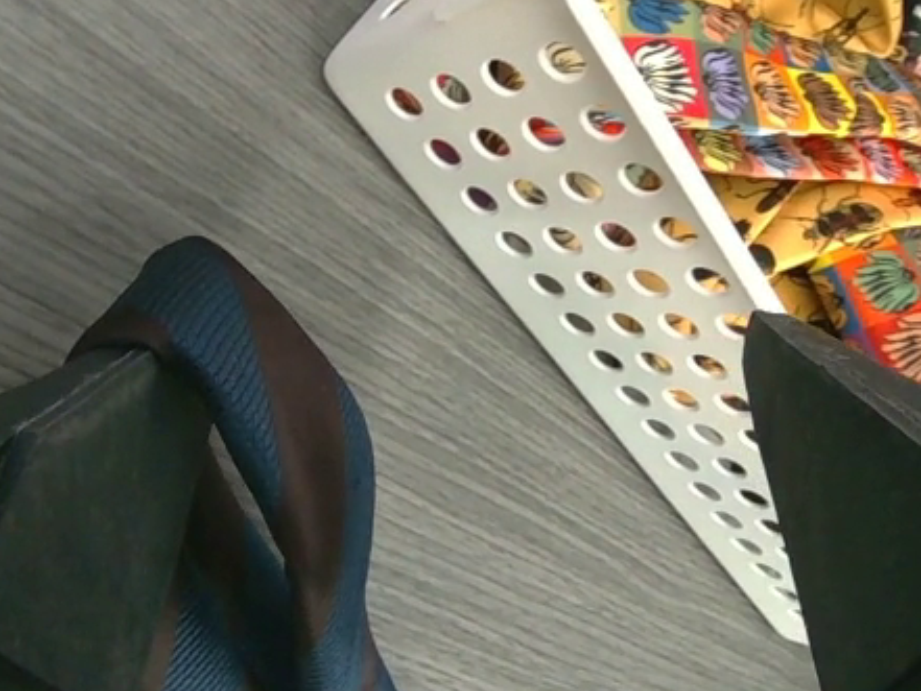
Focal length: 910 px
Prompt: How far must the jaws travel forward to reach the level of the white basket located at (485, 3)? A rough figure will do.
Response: 54 millimeters

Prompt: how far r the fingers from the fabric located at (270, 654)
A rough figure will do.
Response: 74 millimeters

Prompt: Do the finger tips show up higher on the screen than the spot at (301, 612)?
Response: yes

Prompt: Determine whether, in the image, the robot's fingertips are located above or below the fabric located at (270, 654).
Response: above

